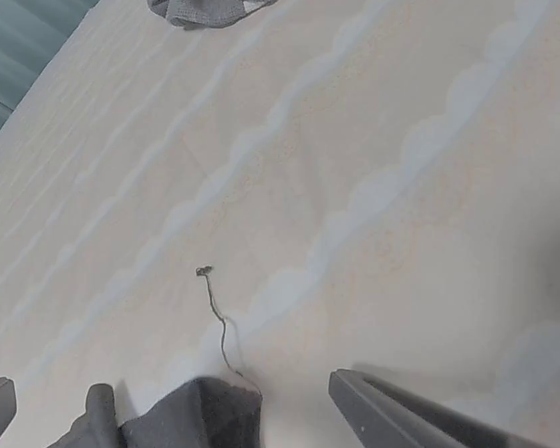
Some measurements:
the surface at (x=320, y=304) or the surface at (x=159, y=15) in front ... the surface at (x=320, y=304)
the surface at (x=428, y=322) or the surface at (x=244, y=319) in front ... the surface at (x=428, y=322)
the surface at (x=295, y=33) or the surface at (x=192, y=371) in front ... the surface at (x=192, y=371)
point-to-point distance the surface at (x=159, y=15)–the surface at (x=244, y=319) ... 40.9 cm
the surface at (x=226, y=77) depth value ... 22.5 cm
